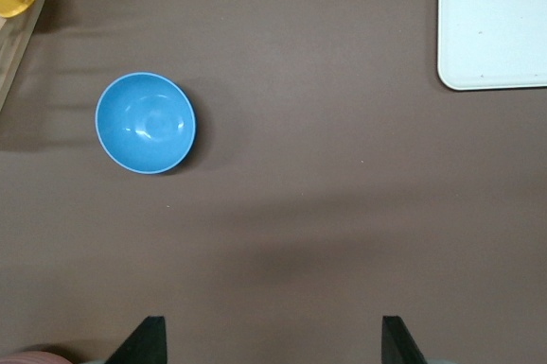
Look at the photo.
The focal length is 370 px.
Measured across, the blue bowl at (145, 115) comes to 12.9 cm.
